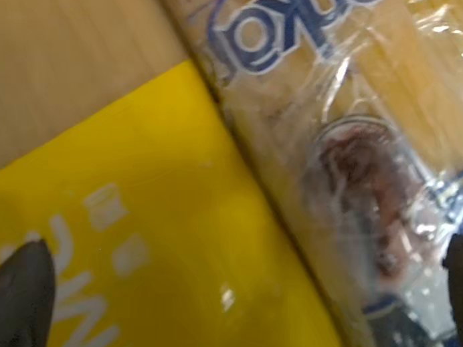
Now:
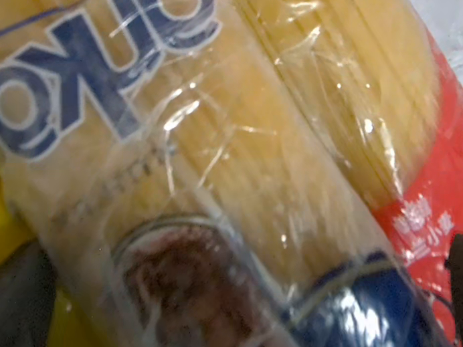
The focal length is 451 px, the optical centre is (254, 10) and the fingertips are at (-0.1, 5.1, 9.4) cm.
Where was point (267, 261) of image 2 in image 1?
[422, 155]
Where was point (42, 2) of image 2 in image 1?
out of view
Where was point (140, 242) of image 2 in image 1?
[334, 132]
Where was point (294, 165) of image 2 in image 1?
[439, 91]
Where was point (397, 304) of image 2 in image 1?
out of view
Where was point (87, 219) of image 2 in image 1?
[296, 115]
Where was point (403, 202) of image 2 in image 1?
out of view
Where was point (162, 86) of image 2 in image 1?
[350, 27]
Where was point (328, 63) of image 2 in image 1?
[453, 32]
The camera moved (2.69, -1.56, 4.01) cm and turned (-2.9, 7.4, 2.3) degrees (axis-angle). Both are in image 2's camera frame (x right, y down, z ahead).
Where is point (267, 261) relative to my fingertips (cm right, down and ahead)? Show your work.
In image 1: (422, 155)
Lens distortion: small
Without the rotation = (422, 155) rotated by (2.9, -7.4, -2.3) degrees = (361, 120)
Shift in y = 120 - 261 = -141 px
Pixels from centre = 120 - 10 = 110 px
Depth = (focal length * move down - pixels from centre * move ahead) / shift = (451 * (-1.56) - 110 * 4.01) / (-141) = (-703.56 - 441.1) / (-141) = -1144.66 / (-141) = 8.1 cm
Right of the camera ~ 0.2 cm
Down from the camera ~ 4.2 cm
From the fingertips = (right, down, depth) - fingertips = (0.2, 4.2, 8.1) - (-0.1, 5.1, 9.4) = (0.3, -0.9, -1.3) cm
Between the fingers? maybe
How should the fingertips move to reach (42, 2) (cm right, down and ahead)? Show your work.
In image 1: out of view, so can't triangulate
Depth by eye ~ 8.0 cm
Right of the camera = (x - centre x) * depth / focal length = (42 - 254) * 8.0 / 451 = -3.8 cm
Down from the camera = (y - centre y) * depth / focal length = (2 - 10) * 8.0 / 451 = -0.1 cm
From the fingertips = (right, down, depth) - fingertips = (-3.8, -0.1, 8.0) - (-0.1, 5.1, 9.4) = (-3.7, -5.2, -1.4) cm
Between the fingers? no
